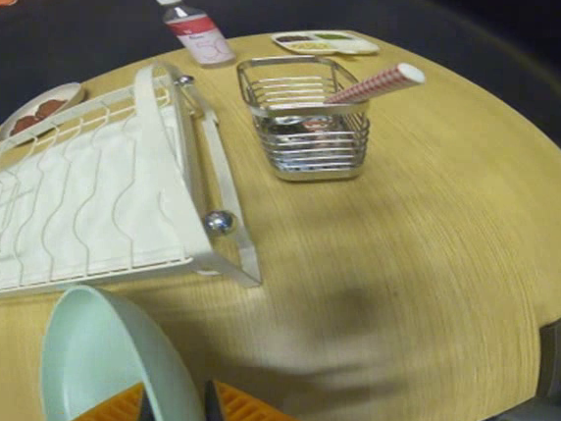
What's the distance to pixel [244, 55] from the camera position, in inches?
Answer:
About 15.1in
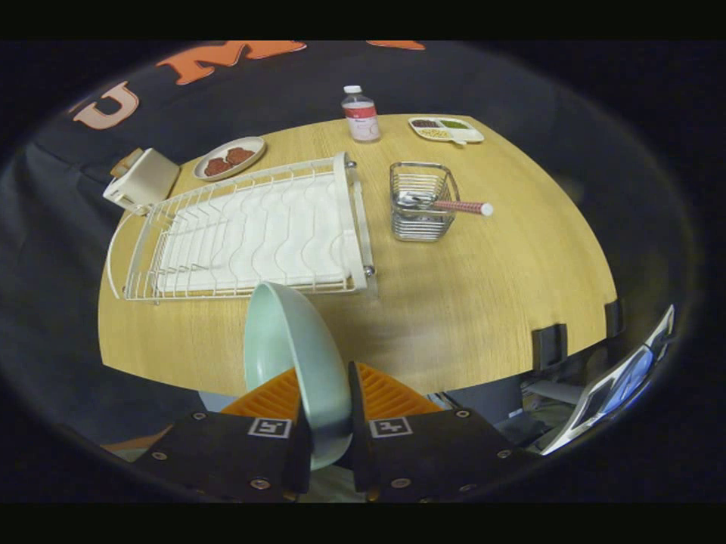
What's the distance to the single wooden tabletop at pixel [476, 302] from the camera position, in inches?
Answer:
About 12.2in
